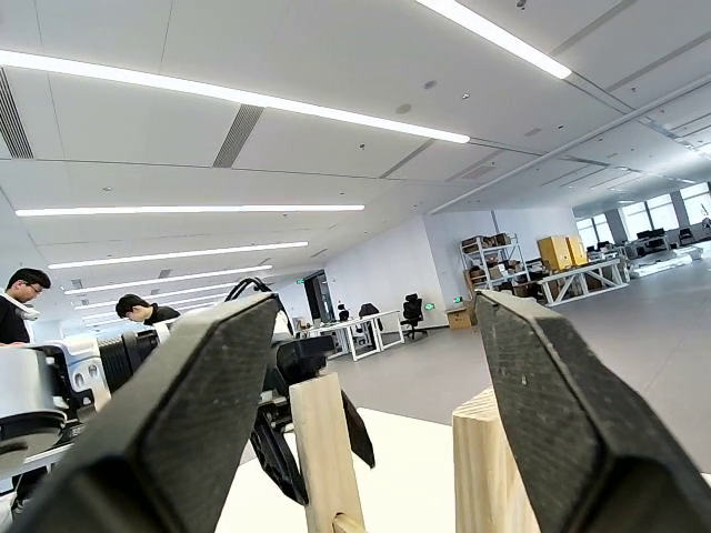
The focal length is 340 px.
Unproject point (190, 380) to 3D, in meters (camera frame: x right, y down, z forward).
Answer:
(-0.031, 0.017, 0.059)

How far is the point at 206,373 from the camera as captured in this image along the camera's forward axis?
0.063 m

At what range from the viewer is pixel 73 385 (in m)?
0.277

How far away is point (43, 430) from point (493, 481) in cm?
31.2

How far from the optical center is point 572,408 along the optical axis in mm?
58

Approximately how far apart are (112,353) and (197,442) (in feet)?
1.030

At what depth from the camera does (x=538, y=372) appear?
0.066 m

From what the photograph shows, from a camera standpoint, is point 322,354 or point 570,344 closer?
point 570,344

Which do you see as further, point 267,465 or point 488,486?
point 267,465

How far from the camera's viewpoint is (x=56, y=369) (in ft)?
0.903

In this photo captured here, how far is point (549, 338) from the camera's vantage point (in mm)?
64

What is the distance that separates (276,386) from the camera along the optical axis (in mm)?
279

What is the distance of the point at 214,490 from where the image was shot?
0.219 feet

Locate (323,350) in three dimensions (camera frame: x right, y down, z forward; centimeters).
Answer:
(-3.8, 5.8, 29.2)

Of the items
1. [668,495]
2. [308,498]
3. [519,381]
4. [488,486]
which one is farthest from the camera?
[308,498]

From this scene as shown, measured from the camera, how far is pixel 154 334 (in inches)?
12.97

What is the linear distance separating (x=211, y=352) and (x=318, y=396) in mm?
205

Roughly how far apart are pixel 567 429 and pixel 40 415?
0.341 meters

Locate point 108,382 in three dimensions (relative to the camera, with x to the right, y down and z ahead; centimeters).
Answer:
(-22.6, 8.6, 29.3)

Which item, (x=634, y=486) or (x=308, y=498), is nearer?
(x=634, y=486)

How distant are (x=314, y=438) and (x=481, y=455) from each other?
143 mm

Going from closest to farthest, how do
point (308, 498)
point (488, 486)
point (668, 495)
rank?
point (668, 495) → point (488, 486) → point (308, 498)

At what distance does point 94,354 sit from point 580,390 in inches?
14.35
